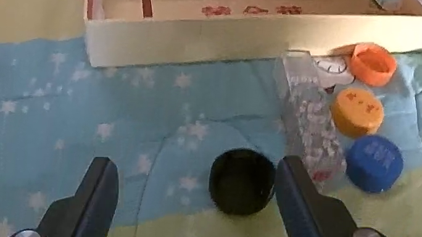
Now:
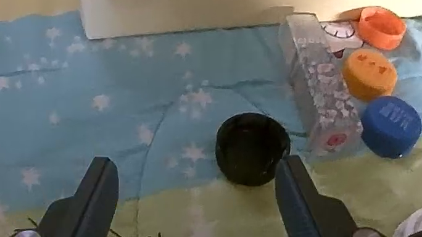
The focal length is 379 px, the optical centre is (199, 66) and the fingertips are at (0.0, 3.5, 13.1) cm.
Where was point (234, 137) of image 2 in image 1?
[227, 170]
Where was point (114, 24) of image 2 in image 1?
[117, 53]
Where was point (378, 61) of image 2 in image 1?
[366, 99]
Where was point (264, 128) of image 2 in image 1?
[255, 162]
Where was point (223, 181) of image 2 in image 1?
[215, 210]
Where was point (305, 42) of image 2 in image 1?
[298, 80]
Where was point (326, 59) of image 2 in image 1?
[316, 98]
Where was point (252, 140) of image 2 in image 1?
[244, 173]
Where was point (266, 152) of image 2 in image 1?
[256, 185]
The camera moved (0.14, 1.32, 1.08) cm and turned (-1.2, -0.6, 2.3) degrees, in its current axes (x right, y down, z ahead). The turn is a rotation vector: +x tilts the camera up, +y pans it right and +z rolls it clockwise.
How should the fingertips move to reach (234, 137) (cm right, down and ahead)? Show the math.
In image 1: (227, 170)
Lens distortion: too large to triangulate
Depth by eye ≈ 15.1 cm
Right of the camera = (x - centre x) * depth / focal length = (234 - 199) * 15.1 / 379 = 1.4 cm
Down from the camera = (y - centre y) * depth / focal length = (137 - 66) * 15.1 / 379 = 2.8 cm
Offset = (right, down, depth) - fingertips = (1.4, 2.8, 15.1) - (0.0, 3.5, 13.1) = (1.4, -0.7, 2.0) cm
Is that point where the fingertips would close? no
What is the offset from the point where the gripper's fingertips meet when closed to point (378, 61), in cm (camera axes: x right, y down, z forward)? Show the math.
In image 1: (366, 99)
Lens distortion: too large to triangulate
Depth by eye ≈ 18.6 cm
Right of the camera ≈ 9.5 cm
Down from the camera ≈ -0.3 cm
Offset = (right, down, depth) - fingertips = (9.5, -0.3, 18.6) - (0.0, 3.5, 13.1) = (9.5, -3.8, 5.5) cm
Is that point where the fingertips would close? no
